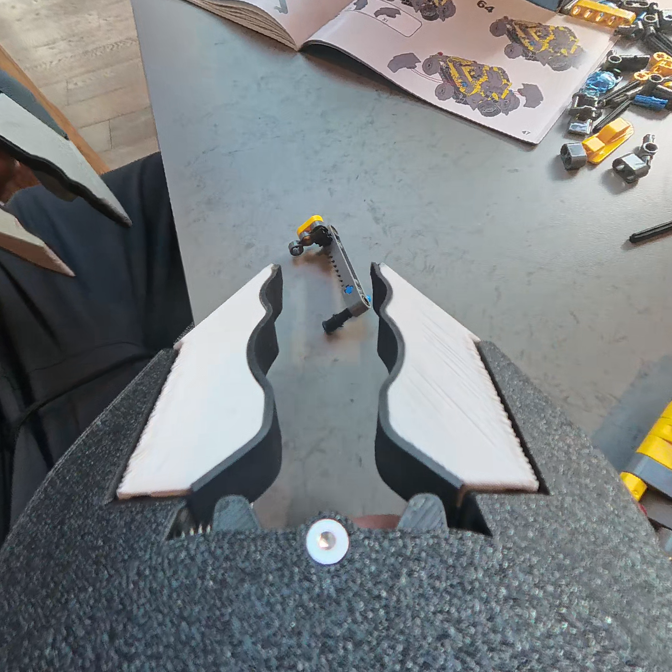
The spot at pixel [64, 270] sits 22.8 centimeters from the camera.
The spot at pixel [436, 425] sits 7.6 centimeters from the camera.
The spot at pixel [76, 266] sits 33.3 centimeters from the camera.
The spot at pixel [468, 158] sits 20.7 centimeters from the camera.
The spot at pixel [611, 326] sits 16.7 centimeters from the camera.
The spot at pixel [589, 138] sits 19.8 centimeters from the camera.
